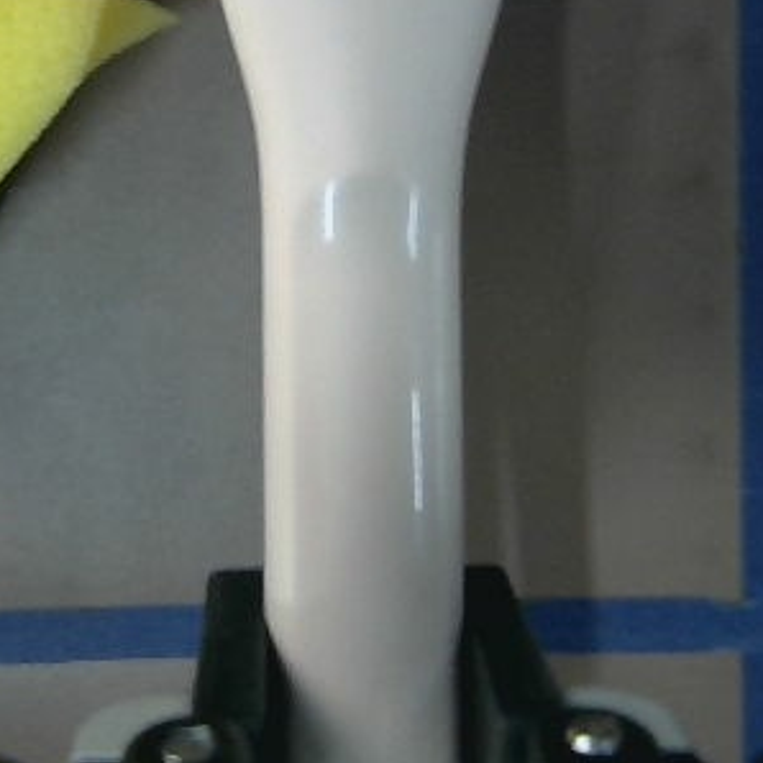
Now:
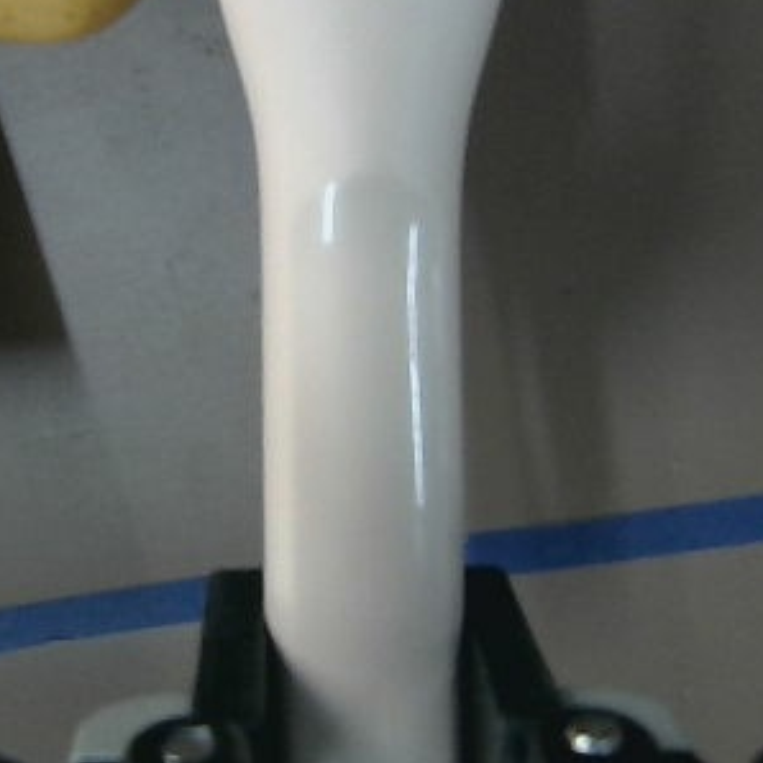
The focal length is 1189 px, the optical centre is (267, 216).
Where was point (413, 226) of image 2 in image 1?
moved
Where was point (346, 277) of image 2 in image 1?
moved
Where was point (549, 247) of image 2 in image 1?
out of view
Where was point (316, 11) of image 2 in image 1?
moved
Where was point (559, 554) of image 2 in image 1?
out of view
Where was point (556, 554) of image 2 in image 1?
out of view
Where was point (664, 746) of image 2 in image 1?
on the gripper
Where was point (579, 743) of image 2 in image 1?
on the gripper
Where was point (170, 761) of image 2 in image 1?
on the gripper
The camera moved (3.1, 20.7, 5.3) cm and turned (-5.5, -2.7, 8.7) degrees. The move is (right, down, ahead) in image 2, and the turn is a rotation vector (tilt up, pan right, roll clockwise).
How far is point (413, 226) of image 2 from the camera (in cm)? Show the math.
Match in image 1: it moved, so can't triangulate
Estimated depth ≈ 13.6 cm
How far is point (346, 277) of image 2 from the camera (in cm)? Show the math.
Match in image 1: it moved, so can't triangulate
Estimated depth ≈ 13.6 cm
